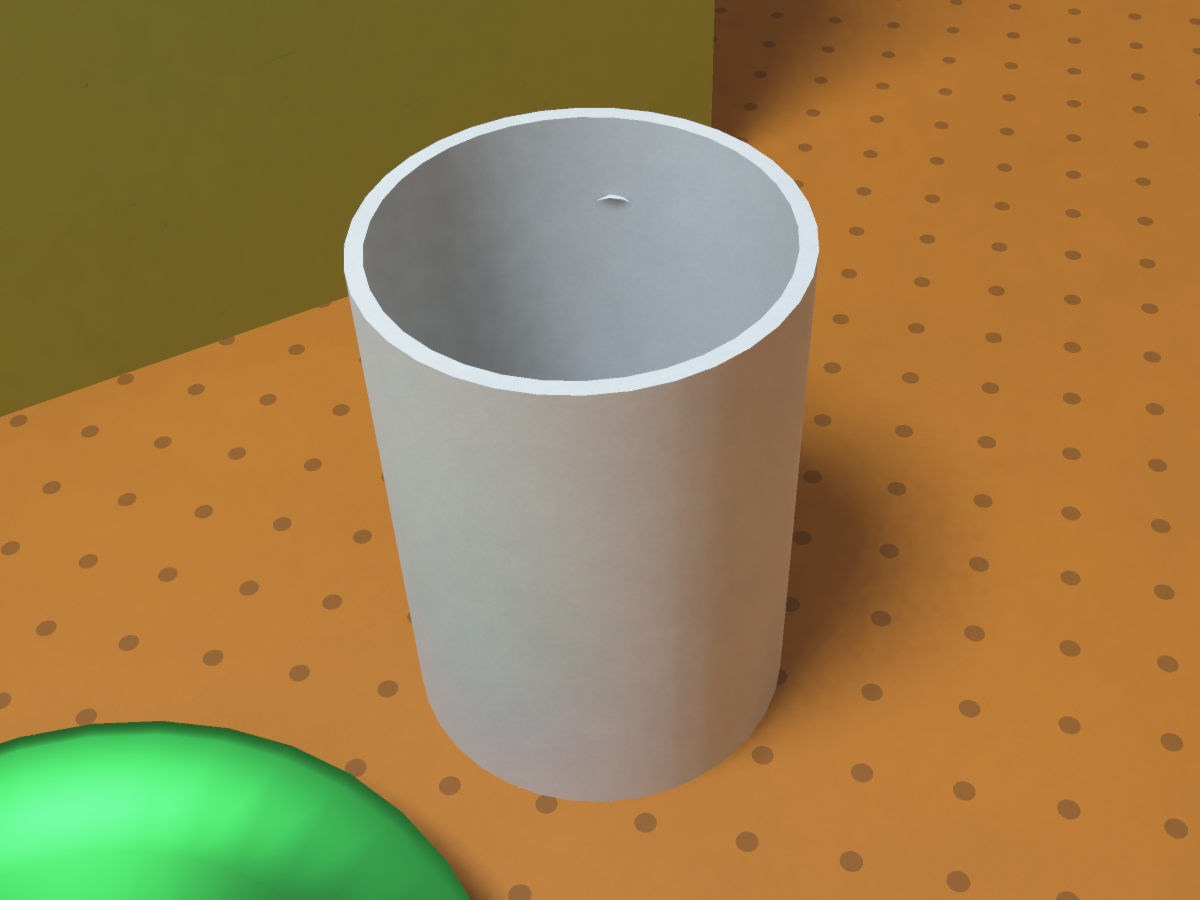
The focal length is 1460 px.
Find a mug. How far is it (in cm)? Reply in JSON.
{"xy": [592, 496], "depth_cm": 21.9}
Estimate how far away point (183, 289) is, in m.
0.36
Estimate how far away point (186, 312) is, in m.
0.37
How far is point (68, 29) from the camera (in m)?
0.31
